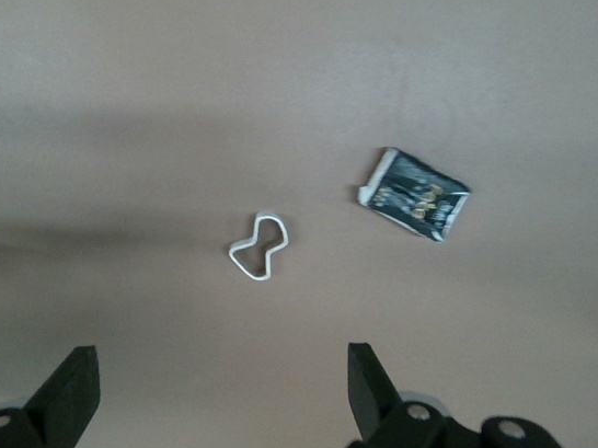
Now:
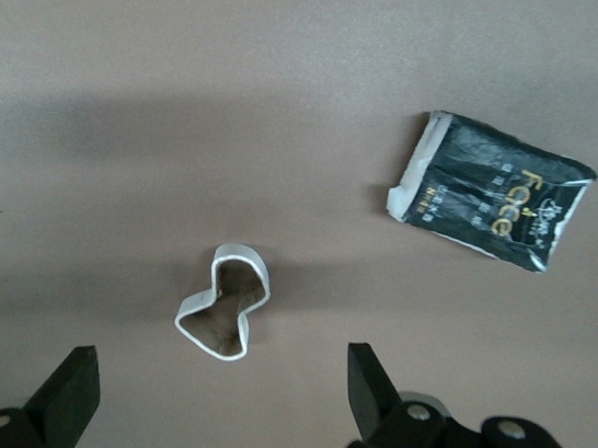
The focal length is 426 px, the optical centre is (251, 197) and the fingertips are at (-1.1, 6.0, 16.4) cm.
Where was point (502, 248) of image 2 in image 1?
[418, 225]
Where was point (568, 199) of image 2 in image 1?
[454, 202]
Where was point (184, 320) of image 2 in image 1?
[235, 253]
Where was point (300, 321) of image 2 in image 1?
[303, 261]
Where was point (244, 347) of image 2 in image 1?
[268, 273]
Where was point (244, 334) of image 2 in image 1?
[269, 264]
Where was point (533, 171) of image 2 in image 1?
[437, 184]
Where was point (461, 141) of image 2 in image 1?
[400, 165]
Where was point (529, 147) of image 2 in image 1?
[436, 171]
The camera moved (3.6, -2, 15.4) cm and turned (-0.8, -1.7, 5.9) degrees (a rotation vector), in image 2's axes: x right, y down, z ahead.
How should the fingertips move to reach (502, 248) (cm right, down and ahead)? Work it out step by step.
Match in image 1: (418, 225)
Lens distortion: small
With the camera's turn undone = (418, 225) rotated by (0.8, 1.7, -5.9) degrees = (434, 201)
Shift in x = 434 − 502 = -68 px
Pixels from centre = 434 − 251 = 183 px
Depth = (focal length × move right − pixels from centre × move ahead) ÷ shift = (426 × 3.6 − 183 × 15.4) ÷ (-68) = (1533.6 − 2818.2) ÷ (-68) = -1284.6 ÷ (-68) = 18.9 cm
Right of the camera = (x − centre x) × depth ÷ focal length = (502 − 251) × 18.9 ÷ 426 = 11.1 cm
Down from the camera = (y − centre y) × depth ÷ focal length = (248 − 197) × 18.9 ÷ 426 = 2.3 cm
Offset = (right, down, depth) − fingertips = (11.1, 2.3, 18.9) − (-1.1, 6.0, 16.4) = (12.2, -3.7, 2.5) cm
Between the fingers? no
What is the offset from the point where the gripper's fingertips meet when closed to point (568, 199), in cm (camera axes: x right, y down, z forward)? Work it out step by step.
Match in image 1: (454, 202)
Lens distortion: small
With the camera's turn undone = (454, 202) rotated by (0.8, 1.7, -5.9) degrees = (469, 174)
Shift in x = 469 − 568 = -99 px
Pixels from centre = 469 − 251 = 218 px
Depth = (focal length × move right − pixels from centre × move ahead) ÷ shift = (426 × 3.6 − 218 × 15.4) ÷ (-99) = (1533.6 − 3357.2) ÷ (-99) = -1823.6 ÷ (-99) = 18.4 cm
Right of the camera ≈ 13.9 cm
Down from the camera ≈ 0.1 cm
Offset = (right, down, depth) − fingertips = (13.9, 0.1, 18.4) − (-1.1, 6.0, 16.4) = (15.0, -5.9, 2.0) cm
Between the fingers? no
